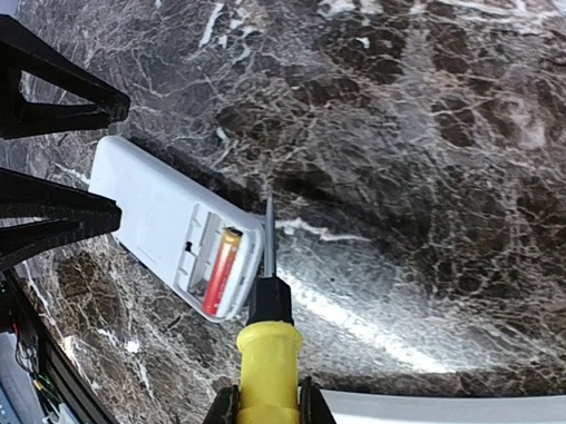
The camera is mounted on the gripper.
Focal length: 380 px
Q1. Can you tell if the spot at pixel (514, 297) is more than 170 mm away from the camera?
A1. no

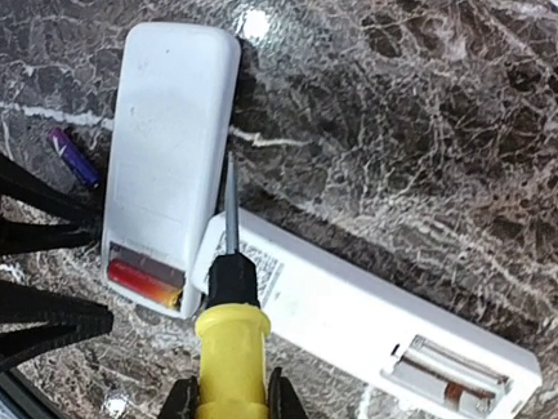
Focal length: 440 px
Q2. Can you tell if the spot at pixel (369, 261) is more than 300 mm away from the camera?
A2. no

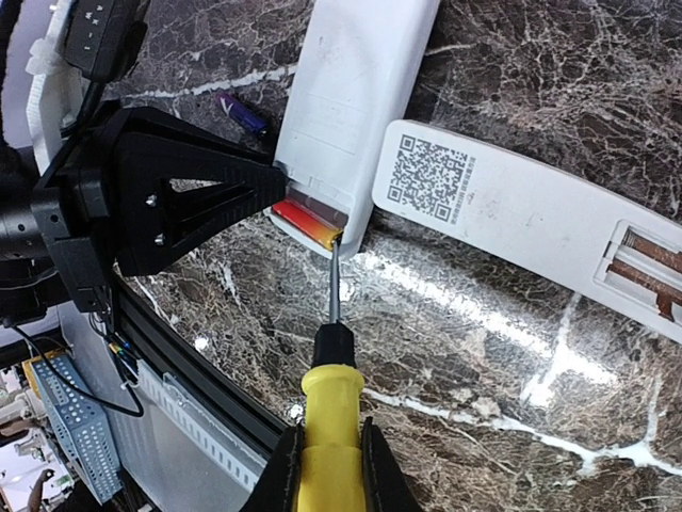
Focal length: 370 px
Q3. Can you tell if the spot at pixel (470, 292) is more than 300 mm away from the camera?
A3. no

